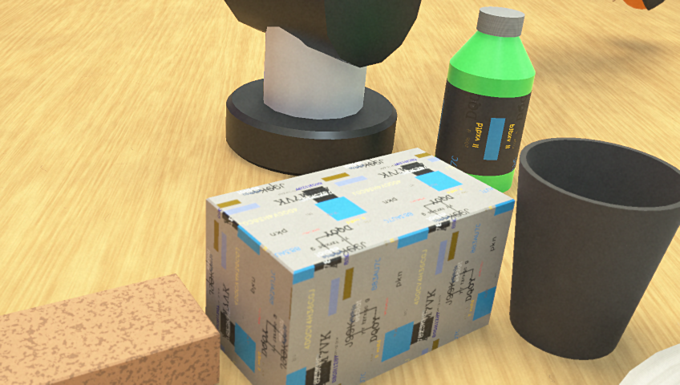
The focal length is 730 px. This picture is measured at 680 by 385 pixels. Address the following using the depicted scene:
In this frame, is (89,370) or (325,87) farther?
(325,87)

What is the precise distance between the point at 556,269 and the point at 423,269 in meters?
0.064

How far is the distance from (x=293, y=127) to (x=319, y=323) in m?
0.232

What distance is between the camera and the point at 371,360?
12.81 inches

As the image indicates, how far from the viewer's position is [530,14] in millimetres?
1073

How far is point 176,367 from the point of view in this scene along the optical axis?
0.995ft

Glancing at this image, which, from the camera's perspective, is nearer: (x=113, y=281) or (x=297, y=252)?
(x=297, y=252)

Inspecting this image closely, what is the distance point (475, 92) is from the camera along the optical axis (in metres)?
0.483

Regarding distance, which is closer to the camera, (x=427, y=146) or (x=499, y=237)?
(x=499, y=237)

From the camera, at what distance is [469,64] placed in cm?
48.3

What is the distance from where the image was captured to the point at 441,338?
35.4cm

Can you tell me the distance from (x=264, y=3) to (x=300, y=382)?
28.4 centimetres

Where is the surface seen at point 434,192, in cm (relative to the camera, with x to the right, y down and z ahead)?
(4.4, 0.0, 34.2)

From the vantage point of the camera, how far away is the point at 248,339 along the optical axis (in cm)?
31.4

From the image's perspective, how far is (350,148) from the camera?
1.669ft

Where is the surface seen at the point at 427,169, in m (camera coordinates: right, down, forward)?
(0.044, -0.011, 0.365)

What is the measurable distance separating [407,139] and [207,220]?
299 mm

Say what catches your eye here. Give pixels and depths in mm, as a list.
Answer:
- bottle (487, 99): 482 mm
